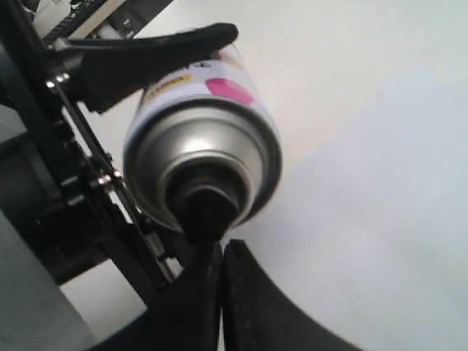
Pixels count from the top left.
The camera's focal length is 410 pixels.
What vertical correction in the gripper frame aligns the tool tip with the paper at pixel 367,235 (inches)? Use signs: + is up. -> -1.9
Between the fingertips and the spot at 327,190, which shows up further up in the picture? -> the spot at 327,190
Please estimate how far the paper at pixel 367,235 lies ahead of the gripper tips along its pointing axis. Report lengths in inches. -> 4.9
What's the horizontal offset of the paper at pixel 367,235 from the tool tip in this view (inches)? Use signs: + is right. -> +3.7
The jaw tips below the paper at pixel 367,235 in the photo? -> yes
